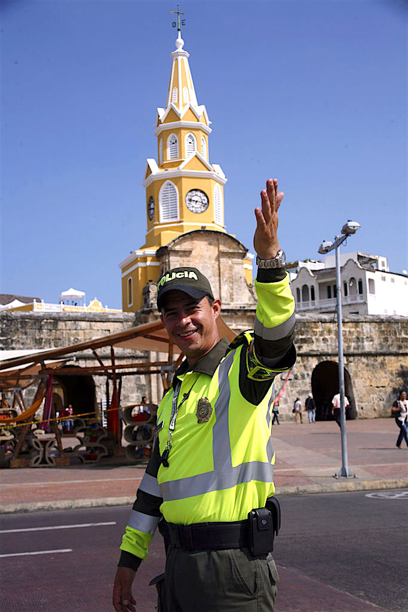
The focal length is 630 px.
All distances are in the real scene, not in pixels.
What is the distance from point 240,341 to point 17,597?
12.5 feet

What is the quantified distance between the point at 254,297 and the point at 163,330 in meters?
17.5

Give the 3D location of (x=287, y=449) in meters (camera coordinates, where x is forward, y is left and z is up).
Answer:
(16.27, -2.18, -3.74)

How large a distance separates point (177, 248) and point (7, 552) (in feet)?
76.8

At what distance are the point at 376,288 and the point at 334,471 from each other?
49.3 m

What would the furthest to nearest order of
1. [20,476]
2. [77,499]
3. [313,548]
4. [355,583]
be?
[20,476], [77,499], [313,548], [355,583]

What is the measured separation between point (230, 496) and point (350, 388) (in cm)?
2720

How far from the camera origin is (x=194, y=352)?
2.67 meters

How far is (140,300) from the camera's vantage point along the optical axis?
33.6 metres

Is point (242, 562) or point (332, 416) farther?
point (332, 416)

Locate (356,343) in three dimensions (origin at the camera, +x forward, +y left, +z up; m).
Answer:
(28.61, -6.97, -1.71)

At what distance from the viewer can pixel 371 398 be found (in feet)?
93.9

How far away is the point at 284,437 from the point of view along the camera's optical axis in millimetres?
19906

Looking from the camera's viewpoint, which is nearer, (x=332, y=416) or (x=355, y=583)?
(x=355, y=583)

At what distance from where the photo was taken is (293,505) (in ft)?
30.6

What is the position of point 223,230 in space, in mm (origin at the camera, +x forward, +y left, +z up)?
(35250, -1078, 4261)

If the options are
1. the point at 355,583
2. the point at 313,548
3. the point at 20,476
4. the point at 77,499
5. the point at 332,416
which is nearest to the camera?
the point at 355,583

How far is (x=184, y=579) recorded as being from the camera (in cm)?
227

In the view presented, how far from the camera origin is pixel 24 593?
17.0 ft

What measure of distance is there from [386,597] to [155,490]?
9.98 ft

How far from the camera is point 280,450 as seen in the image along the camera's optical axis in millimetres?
16031

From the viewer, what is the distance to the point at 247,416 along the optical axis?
7.72 feet

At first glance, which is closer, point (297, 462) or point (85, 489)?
point (85, 489)
